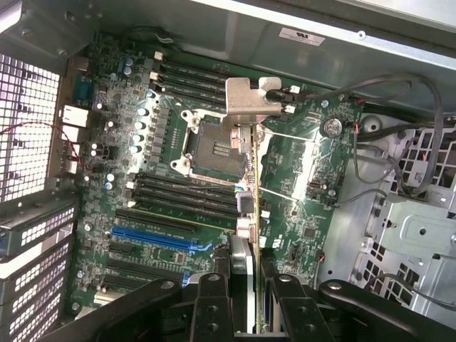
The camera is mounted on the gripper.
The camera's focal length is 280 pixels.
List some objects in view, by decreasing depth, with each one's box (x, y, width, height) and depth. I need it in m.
black cable: [357, 123, 76, 19], 0.328 m
black cable: [363, 103, 64, 20], 0.326 m
black cable: [353, 133, 61, 52], 0.297 m
black cable: [120, 25, 60, 26], 0.264 m
black cable: [298, 73, 146, 123], 0.209 m

